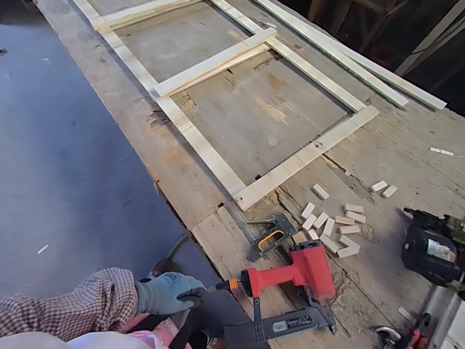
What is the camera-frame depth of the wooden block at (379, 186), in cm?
77.9
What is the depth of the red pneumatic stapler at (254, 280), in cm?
57.8
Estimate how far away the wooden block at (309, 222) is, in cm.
70.5
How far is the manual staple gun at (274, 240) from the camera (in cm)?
68.0
